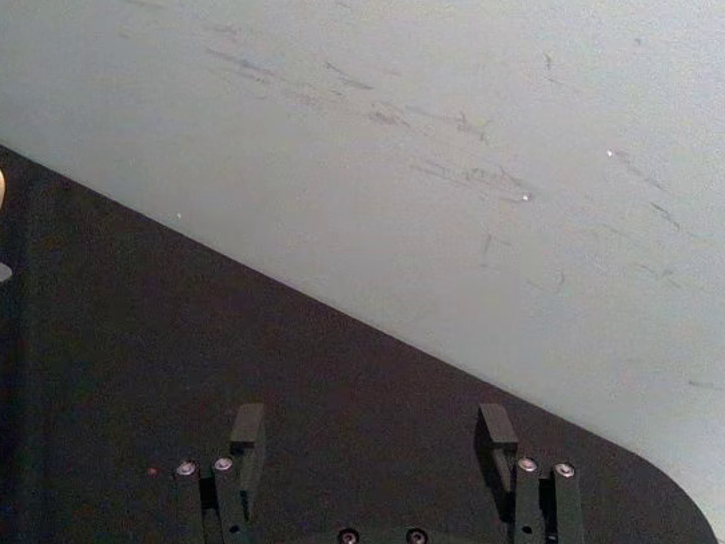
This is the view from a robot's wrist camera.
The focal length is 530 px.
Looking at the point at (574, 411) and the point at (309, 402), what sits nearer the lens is the point at (309, 402).
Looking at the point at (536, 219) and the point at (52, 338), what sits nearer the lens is the point at (52, 338).
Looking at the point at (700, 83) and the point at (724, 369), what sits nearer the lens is the point at (700, 83).
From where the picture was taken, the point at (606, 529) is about 372mm away.
